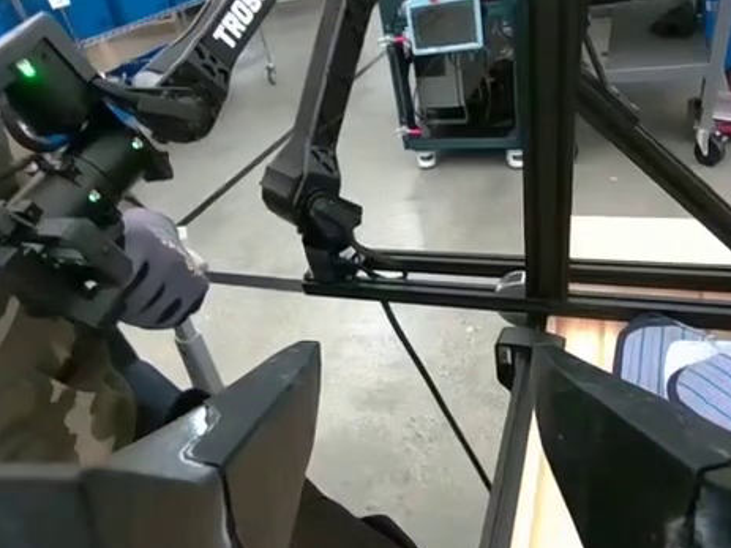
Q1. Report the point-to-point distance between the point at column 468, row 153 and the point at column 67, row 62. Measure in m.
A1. 2.260 metres.

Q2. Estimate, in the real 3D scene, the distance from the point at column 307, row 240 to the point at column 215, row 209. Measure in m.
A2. 2.177 metres.

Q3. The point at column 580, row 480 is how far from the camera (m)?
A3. 0.083 metres.

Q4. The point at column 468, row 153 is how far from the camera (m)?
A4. 2.464 metres.

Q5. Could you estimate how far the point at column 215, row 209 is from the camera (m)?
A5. 2.598 metres.

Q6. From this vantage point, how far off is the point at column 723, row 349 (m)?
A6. 0.401 metres.

